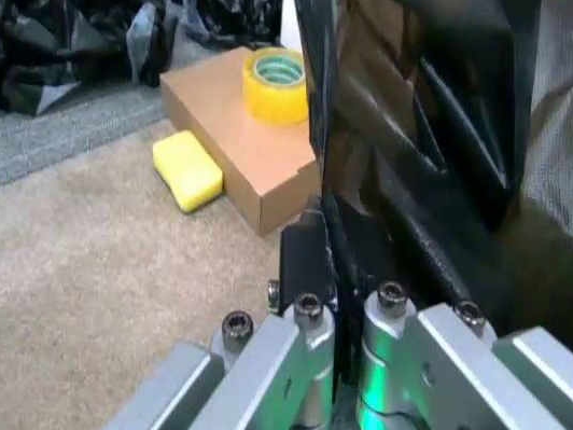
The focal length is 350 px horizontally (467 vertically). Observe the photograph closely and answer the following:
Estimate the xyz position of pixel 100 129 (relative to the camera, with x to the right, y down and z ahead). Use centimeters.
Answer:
(-32.0, -11.0, 59.4)

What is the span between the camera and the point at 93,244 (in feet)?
1.500

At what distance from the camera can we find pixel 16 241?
44.6cm

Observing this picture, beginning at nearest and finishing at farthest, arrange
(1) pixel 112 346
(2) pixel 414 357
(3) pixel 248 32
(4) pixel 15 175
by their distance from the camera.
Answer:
(2) pixel 414 357, (1) pixel 112 346, (4) pixel 15 175, (3) pixel 248 32

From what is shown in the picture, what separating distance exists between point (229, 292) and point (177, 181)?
6.06 inches

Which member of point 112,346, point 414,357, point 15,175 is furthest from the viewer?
point 15,175

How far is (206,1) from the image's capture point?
820mm

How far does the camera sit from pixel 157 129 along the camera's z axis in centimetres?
61.2

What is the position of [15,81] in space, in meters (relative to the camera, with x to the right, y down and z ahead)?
(-0.453, -0.167, 0.573)

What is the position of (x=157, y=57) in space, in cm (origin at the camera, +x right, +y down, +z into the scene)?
(-24.3, -22.1, 64.8)

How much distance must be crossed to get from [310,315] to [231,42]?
0.800 meters

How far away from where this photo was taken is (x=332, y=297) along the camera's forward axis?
9.4cm

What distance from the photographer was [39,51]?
0.571m

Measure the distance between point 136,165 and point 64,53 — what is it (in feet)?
0.673

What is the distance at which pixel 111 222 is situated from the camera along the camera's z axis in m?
0.481

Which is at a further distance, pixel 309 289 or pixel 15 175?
pixel 15 175

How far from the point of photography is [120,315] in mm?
406

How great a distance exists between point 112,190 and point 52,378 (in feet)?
0.733

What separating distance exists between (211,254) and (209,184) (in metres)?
0.084

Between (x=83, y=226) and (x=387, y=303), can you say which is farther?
(x=83, y=226)

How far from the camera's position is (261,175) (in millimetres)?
485

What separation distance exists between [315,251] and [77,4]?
2.215 ft

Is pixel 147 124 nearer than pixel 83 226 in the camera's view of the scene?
No
